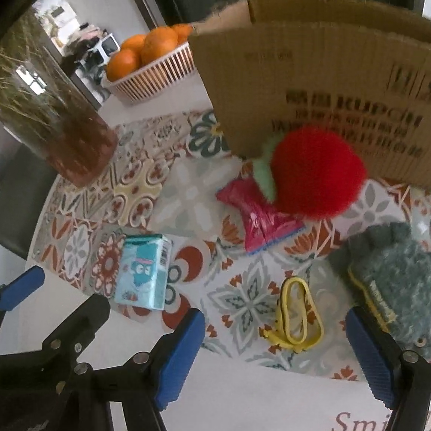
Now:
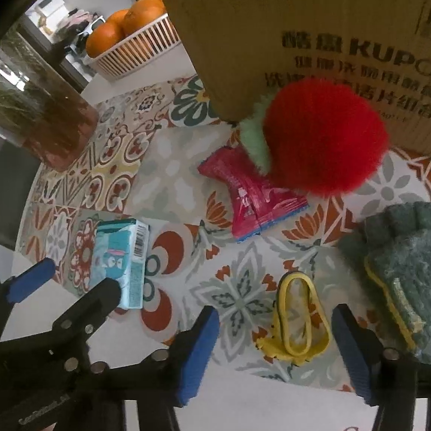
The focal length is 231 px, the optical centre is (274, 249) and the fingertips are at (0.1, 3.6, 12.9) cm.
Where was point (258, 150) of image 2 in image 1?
[266, 183]
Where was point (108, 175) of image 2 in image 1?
[130, 194]
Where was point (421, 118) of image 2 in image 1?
[396, 153]
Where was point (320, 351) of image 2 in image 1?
[314, 343]
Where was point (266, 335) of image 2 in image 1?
[271, 329]
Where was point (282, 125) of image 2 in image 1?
[284, 165]
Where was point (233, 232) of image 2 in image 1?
[245, 247]
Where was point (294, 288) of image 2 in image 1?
[293, 292]
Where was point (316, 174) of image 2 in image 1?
[310, 202]
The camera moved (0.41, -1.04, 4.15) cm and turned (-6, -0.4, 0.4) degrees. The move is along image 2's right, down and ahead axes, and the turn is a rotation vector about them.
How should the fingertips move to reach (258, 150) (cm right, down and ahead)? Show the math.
Same point in image 1: (266, 183)
Lens distortion: small
With the camera's turn undone = (266, 183) rotated by (6, 0.4, -0.4) degrees = (267, 156)
Disparity in x = 267 − 258 = 9 px, too small to triangulate
Depth ≈ 12.1 cm
Right of the camera ≈ -0.9 cm
Down from the camera ≈ -5.6 cm
From the fingertips = (right, down, depth) − fingertips = (-0.9, -5.6, 12.1) − (0.1, 3.6, 12.9) = (-1.0, -9.2, -0.8) cm
Between the fingers? no
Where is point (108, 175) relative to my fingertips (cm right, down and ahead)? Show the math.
Same point in image 1: (130, 194)
Lens distortion: too large to triangulate
Depth ≈ 20.5 cm
Right of the camera ≈ -19.1 cm
Down from the camera ≈ -8.6 cm
From the fingertips = (right, down, depth) − fingertips = (-19.1, -8.6, 20.5) − (0.1, 3.6, 12.9) = (-19.2, -12.2, 7.6) cm
Between the fingers? no
